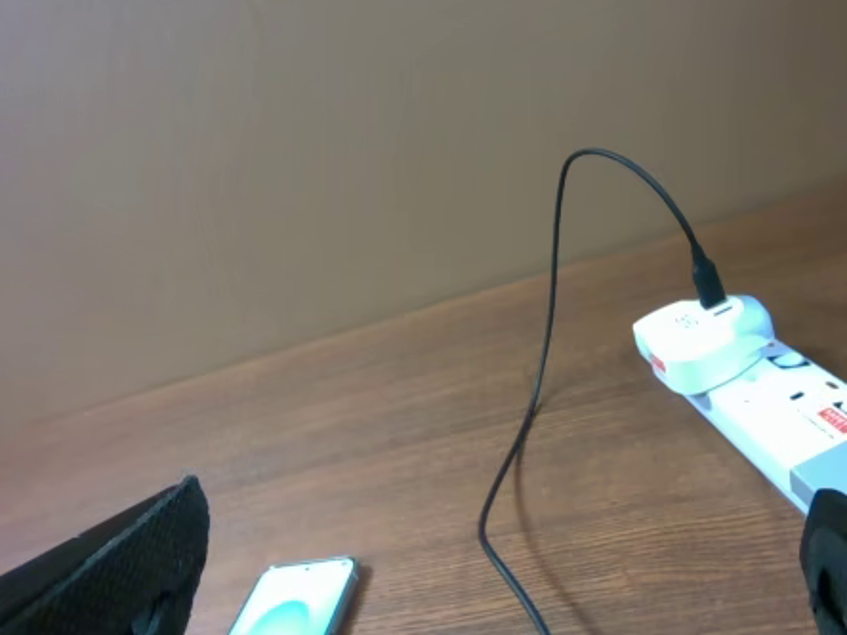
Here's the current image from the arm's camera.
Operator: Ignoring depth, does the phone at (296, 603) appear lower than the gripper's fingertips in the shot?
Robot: yes
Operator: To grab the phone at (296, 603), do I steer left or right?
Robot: left
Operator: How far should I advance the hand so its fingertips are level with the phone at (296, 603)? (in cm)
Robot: 16.7 cm
